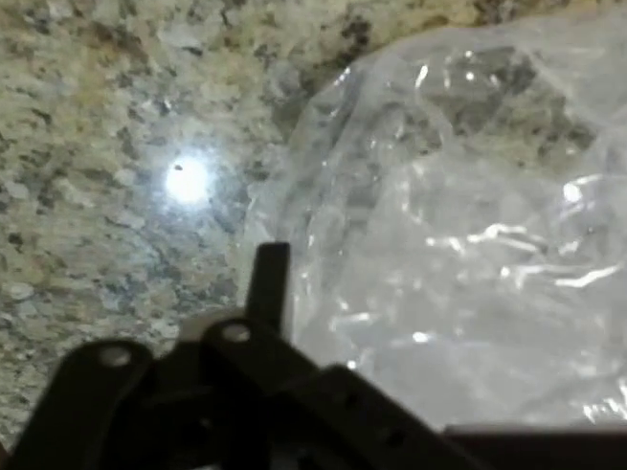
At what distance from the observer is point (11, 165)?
23.9 cm

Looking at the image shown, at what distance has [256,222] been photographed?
0.253 metres

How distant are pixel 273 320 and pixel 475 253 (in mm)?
130

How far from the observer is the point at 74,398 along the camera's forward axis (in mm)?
103

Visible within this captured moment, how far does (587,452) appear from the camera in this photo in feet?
0.300

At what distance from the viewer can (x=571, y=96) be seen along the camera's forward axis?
20.6cm

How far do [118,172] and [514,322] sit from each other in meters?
0.150

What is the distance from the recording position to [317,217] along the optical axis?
0.796 feet

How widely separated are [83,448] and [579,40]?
0.540 feet

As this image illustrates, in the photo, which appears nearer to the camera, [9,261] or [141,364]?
[141,364]

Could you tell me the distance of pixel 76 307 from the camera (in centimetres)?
30.0

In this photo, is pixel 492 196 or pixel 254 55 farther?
pixel 492 196

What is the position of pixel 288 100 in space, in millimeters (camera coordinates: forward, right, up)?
(214, -8, 41)

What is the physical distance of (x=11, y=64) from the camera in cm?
20.8

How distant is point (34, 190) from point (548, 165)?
17.5 centimetres

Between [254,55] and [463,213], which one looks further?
[463,213]

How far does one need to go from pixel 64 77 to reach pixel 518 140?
14.0 cm

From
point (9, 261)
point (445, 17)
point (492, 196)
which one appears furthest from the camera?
point (9, 261)

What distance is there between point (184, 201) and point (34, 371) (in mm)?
148

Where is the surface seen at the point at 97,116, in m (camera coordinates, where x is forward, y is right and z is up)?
(0.221, -0.068, 0.037)

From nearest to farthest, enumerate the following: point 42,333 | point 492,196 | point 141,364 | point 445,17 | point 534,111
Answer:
1. point 141,364
2. point 445,17
3. point 534,111
4. point 492,196
5. point 42,333

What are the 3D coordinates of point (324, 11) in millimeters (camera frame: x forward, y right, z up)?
(190, 3, 61)

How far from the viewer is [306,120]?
218 millimetres
